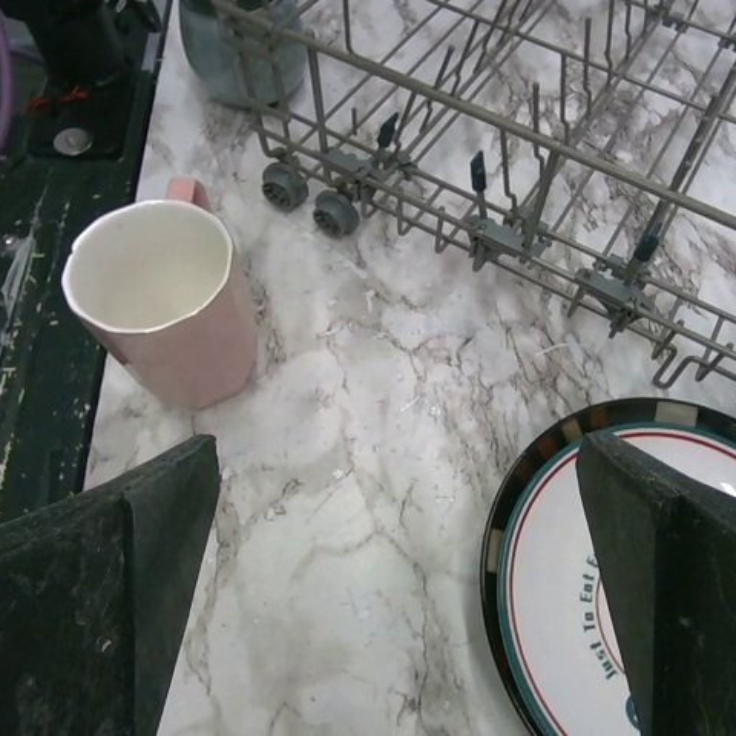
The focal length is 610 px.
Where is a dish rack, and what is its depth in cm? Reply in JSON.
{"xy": [649, 138], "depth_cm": 52.6}
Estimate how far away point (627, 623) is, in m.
0.12
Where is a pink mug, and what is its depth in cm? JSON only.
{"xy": [155, 282], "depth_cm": 34.2}
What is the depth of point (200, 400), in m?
0.36
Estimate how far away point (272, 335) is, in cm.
41.2
